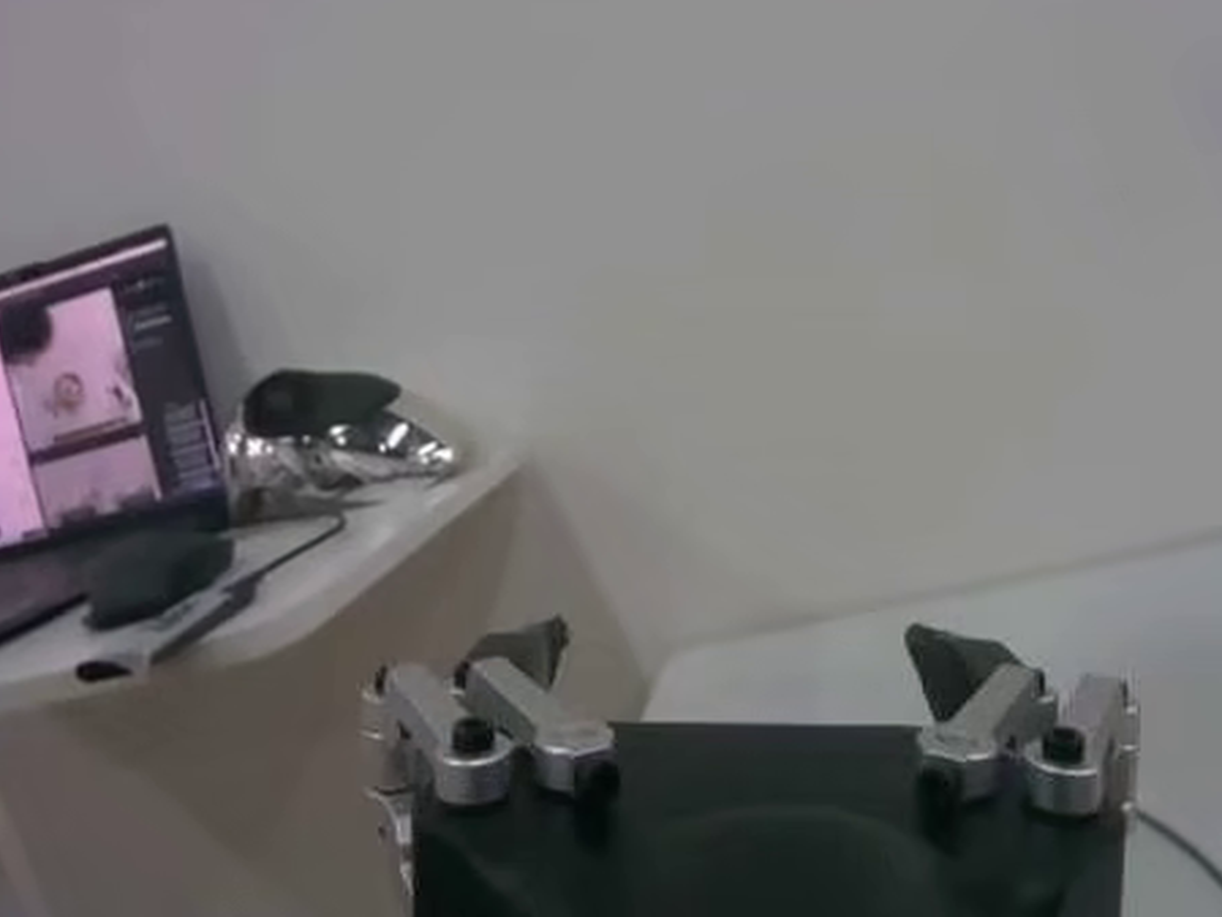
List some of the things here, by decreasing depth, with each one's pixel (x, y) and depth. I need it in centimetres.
1. silver foil bag: [298, 442]; 70.0 cm
2. black computer mouse: [134, 578]; 50.2 cm

